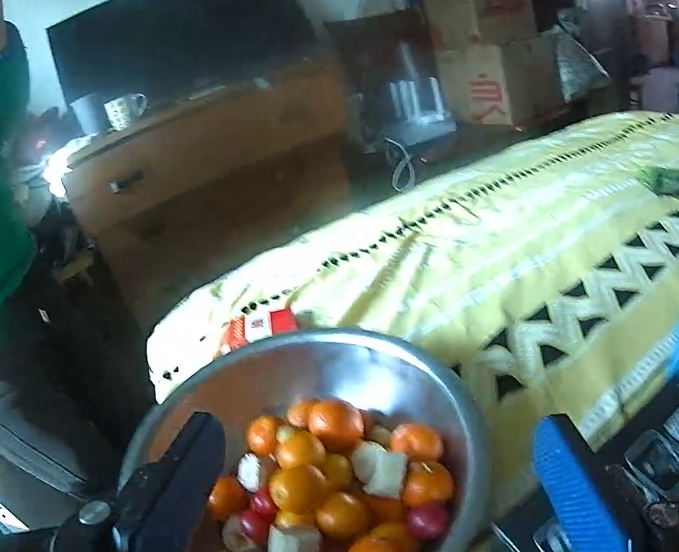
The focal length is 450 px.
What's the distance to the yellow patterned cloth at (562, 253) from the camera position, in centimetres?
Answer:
58.0 centimetres
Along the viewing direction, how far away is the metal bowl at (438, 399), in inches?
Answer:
13.8 inches
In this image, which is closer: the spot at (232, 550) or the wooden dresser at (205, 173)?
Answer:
the spot at (232, 550)
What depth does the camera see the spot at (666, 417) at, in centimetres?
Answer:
20.0 centimetres
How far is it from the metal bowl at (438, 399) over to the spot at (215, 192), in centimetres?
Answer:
99.7 centimetres
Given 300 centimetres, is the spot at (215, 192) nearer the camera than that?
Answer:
yes
